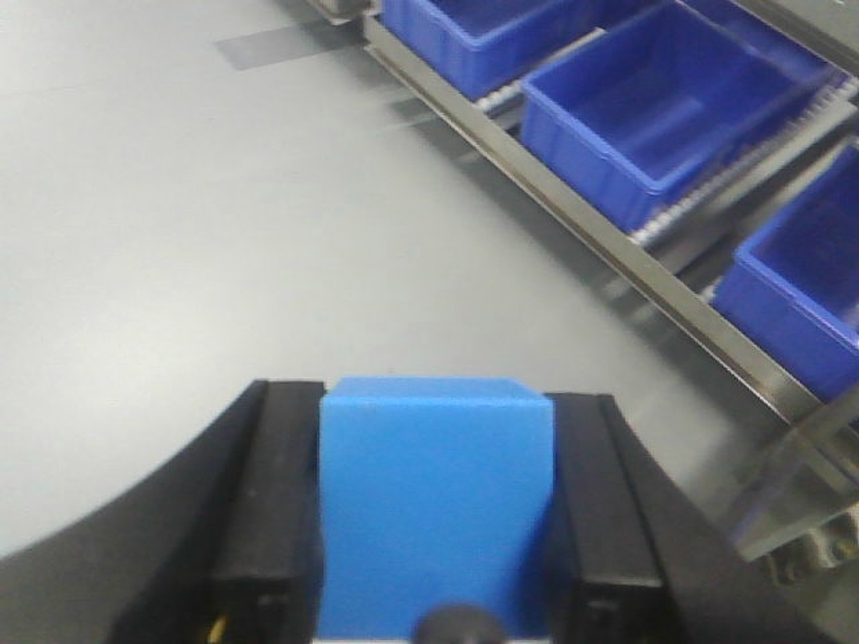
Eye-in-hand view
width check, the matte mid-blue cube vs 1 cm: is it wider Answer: Yes.
